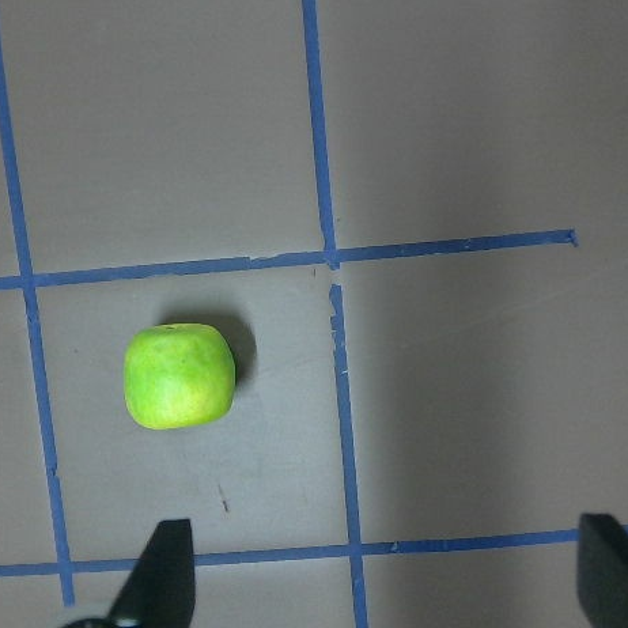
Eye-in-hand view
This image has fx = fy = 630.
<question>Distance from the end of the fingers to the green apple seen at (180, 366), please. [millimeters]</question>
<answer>about 288 mm</answer>
